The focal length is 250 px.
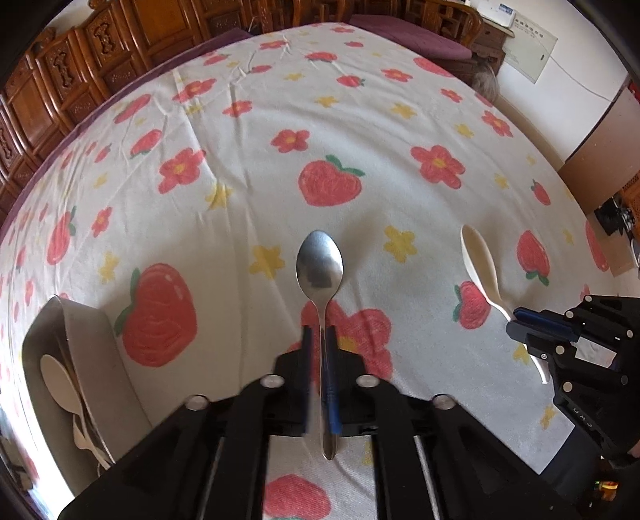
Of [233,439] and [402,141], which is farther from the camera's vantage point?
[402,141]

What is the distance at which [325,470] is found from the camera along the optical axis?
12.0cm

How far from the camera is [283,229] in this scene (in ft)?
0.561

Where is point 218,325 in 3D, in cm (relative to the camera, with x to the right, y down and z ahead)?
(-6.7, 3.5, 15.0)

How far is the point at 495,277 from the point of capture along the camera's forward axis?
0.515 feet

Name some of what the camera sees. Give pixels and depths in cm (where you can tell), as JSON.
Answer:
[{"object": "holder", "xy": [86, 360]}, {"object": "metal spoon", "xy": [320, 268], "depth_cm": 15.7}]

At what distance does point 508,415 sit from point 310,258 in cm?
19.6

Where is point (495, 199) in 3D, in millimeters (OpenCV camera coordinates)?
(166, -68, 182)

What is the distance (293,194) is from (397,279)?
99 mm

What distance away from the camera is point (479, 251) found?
159 millimetres

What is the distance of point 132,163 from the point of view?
20.4 centimetres

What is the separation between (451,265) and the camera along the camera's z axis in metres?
0.162

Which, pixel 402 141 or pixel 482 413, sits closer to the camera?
pixel 482 413

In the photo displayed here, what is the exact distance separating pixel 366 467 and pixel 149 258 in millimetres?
222

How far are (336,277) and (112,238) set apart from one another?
0.214 metres

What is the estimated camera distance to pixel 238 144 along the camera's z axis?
0.201m

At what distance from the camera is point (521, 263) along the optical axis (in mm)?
162
